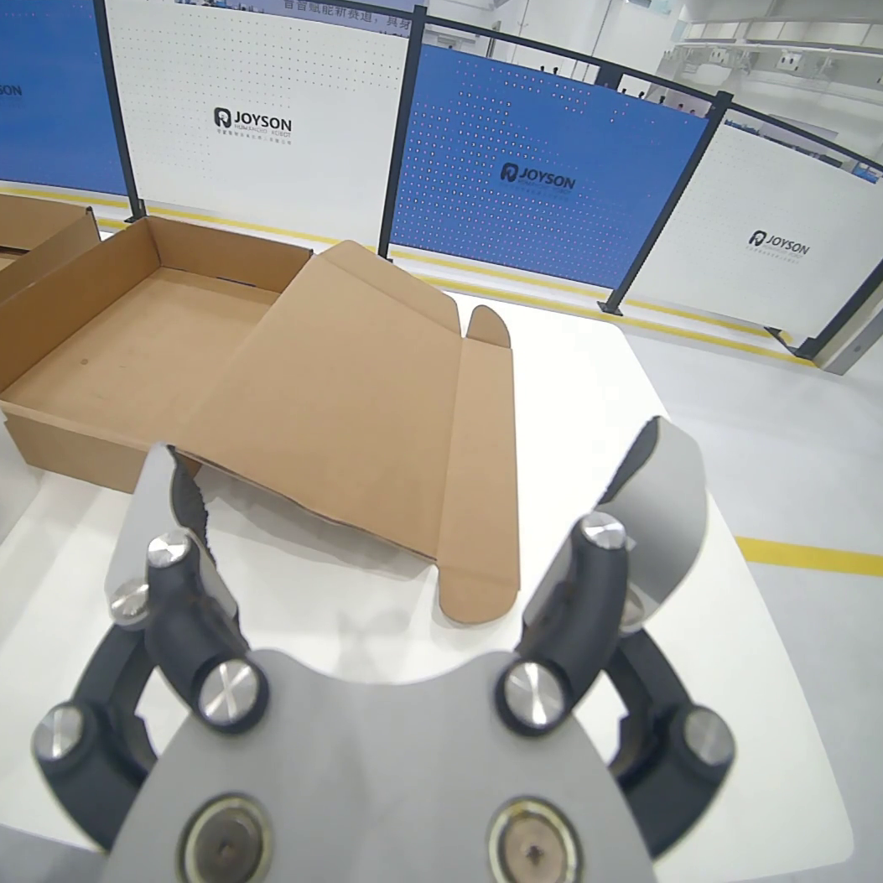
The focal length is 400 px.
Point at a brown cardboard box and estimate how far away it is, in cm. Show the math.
Location: (329, 376)
Edge pixels: (23, 290), (515, 472)
Size in pixels = sqrt((515 - 23)**2 + (472 - 290)**2) = 525 px
Actual size ~ 48.4 cm
Distance = focal length * actual size / size in pixels = 400 * 48.4 / 525 = 36.9 cm
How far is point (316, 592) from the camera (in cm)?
27.3
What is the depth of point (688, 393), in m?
1.93
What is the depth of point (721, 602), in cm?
31.4
